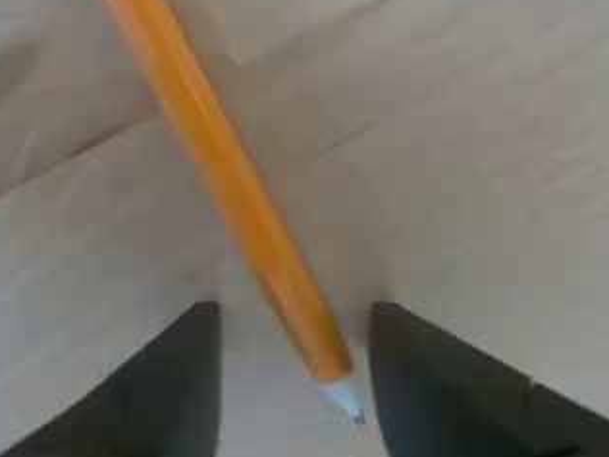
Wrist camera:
Please determine how far apart pixel 276,340 and the yellow pencil near 185,97 are.
[A] 8 cm
[B] 4 cm
Answer: B
Compute the depth of pixel 72,139 in camera coordinates.
[A] 19 cm
[B] 9 cm
Answer: B
Find the distance between pixel 172,76 and pixel 37,386.
[A] 6 cm
[B] 3 cm
[C] 10 cm
[D] 2 cm
Answer: A
